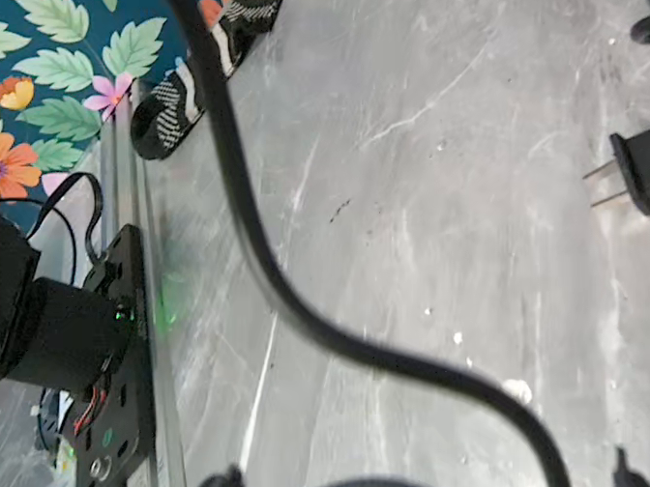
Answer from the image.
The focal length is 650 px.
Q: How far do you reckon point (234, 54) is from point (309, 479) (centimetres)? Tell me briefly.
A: Best guess: 33.5 centimetres.
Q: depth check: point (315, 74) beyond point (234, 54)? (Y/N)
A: N
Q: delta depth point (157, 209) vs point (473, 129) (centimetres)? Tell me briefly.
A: 25.7 centimetres farther.
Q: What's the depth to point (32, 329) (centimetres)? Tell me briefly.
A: Depth: 46.0 centimetres.
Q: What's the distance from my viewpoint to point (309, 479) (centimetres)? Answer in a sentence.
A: It's 31.3 centimetres away.
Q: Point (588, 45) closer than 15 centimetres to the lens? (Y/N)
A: N
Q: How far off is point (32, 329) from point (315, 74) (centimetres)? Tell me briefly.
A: Around 24.1 centimetres.
